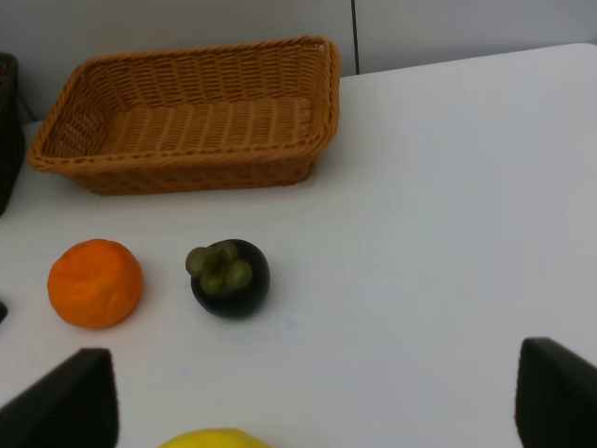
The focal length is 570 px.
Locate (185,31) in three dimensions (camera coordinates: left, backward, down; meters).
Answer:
(0.133, -0.681, -0.227)

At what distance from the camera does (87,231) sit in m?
0.552

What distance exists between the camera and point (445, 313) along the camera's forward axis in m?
0.434

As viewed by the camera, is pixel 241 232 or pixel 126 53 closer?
pixel 241 232

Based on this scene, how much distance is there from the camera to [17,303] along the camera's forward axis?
19.74 inches

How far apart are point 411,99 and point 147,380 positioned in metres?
0.397

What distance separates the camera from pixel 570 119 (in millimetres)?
568

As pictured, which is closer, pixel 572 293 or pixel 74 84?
pixel 572 293

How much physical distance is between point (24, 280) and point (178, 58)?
29.2cm

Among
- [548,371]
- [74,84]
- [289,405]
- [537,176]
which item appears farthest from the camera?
[74,84]

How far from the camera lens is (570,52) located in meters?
0.646

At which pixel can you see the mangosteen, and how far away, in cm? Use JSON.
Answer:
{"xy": [229, 277], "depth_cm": 42.1}

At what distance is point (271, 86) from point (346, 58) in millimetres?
111

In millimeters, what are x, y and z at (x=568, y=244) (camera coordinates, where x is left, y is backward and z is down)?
(-216, -463, 16)

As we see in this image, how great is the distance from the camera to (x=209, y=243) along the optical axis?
51.8cm

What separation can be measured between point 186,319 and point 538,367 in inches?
15.05

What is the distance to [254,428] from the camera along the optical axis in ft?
1.289

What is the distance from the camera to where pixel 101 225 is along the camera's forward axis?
0.554 meters

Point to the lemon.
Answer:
(215,440)

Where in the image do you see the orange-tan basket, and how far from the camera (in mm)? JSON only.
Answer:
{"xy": [185, 117], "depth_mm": 668}
